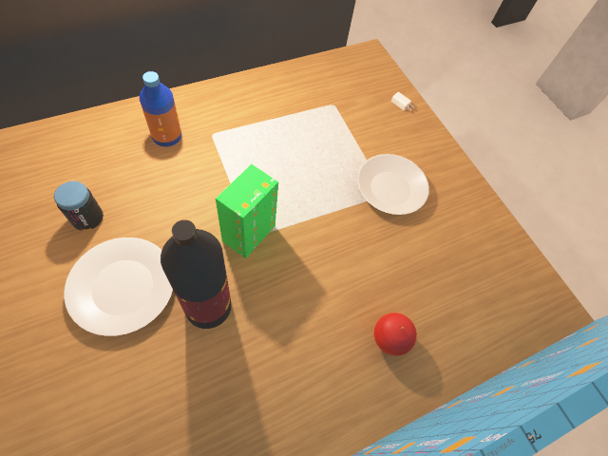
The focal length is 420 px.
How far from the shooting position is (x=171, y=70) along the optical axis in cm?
122.0

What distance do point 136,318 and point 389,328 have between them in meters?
0.462

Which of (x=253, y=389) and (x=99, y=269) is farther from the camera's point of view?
(x=99, y=269)

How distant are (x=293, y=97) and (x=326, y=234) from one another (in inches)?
15.89

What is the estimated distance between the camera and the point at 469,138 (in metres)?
2.263

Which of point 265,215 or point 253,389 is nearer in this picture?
point 253,389

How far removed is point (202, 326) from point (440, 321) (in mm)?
463

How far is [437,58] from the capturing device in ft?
8.360

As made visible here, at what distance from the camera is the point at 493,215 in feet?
3.213

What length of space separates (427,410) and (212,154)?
0.699 m

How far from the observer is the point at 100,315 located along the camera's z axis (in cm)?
77.6

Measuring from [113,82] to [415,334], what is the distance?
1.026 meters

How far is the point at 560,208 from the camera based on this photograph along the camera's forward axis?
6.882 feet

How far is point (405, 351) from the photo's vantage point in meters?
0.759

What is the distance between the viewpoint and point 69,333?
0.763 meters

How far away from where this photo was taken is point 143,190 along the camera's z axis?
3.018ft

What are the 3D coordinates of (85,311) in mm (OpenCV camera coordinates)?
(-401, 152, 773)

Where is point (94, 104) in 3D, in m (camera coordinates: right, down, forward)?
(-0.597, -0.351, 1.204)

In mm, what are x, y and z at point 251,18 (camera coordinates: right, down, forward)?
(-148, -590, 1190)

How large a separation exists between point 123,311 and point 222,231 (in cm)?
23.4
